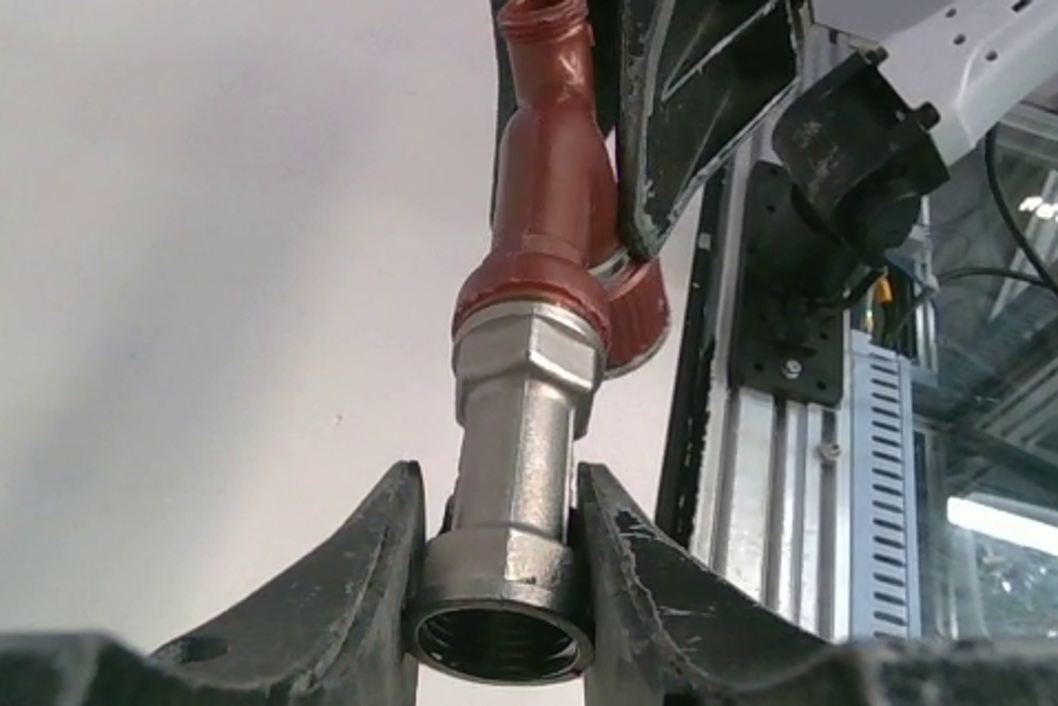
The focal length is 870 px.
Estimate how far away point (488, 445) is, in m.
0.127
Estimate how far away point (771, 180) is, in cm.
60.4
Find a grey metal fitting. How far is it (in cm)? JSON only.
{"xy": [470, 638], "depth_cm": 12.5}
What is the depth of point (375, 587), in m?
0.094
